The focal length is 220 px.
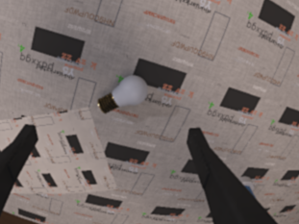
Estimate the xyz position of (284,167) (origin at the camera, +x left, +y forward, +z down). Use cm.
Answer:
(-35.7, 50.9, 16.4)

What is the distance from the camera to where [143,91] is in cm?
30.3

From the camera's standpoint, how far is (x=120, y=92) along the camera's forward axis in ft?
0.994

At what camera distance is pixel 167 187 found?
469mm

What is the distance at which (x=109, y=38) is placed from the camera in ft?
0.966

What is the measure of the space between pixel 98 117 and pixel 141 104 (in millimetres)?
75

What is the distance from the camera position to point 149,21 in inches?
11.39

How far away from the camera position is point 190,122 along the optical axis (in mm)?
385

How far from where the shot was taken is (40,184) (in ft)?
1.434

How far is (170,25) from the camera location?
11.63 inches

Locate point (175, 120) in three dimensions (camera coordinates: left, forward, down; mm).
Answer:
(-44, 379, 15)

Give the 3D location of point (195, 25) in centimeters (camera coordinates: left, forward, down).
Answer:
(-7.0, 29.9, -12.3)

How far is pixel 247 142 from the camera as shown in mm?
433
